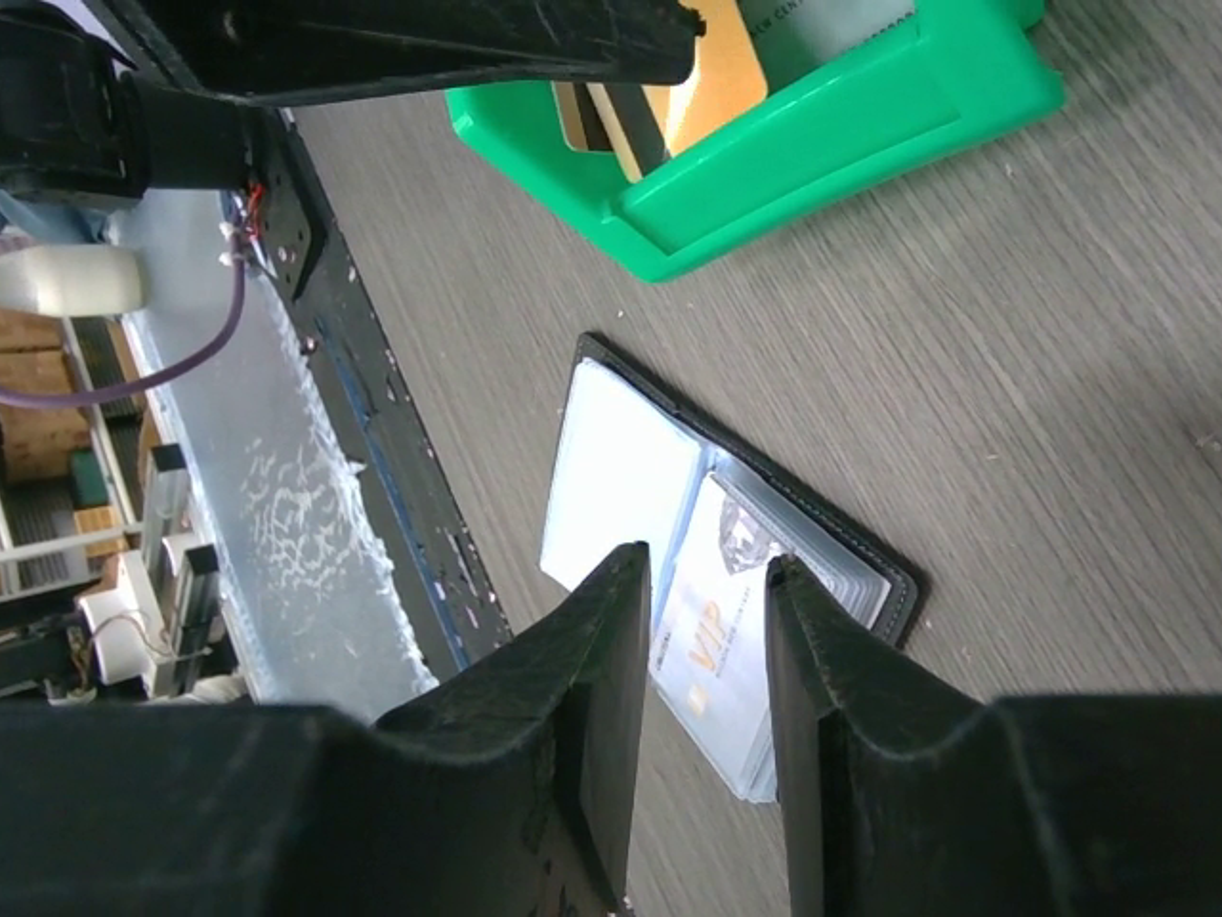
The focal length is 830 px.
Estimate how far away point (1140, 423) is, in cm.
17.4
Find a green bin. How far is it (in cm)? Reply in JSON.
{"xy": [942, 85], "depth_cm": 15.4}
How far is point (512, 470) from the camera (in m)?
0.367
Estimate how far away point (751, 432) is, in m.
0.256
